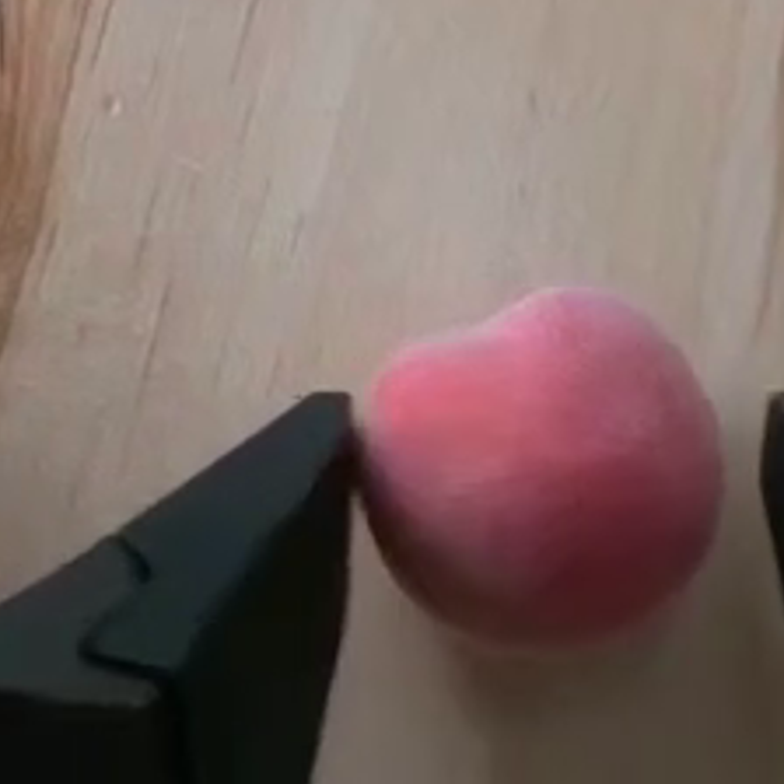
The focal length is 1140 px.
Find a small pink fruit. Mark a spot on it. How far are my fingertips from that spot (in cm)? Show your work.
Where the fingertips would meet: pixel (581, 453), depth ~ 11.0 cm
Small pink fruit: pixel (540, 460), depth ~ 9.8 cm
Forward = object depth - fingertip depth = 9.8 - 11.0 = -1.2 cm
Right of the fingertips ~ -0.5 cm
Down from the fingertips ~ -0.1 cm
Straight-line distance = sqrt(forward**2 + right**2 + down**2) = sqrt((-1.2)**2 + (-0.5)**2 + (-0.1)**2) = 1.3 cm
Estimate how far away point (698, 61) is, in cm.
15.6
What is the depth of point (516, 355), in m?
0.10
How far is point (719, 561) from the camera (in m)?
0.13
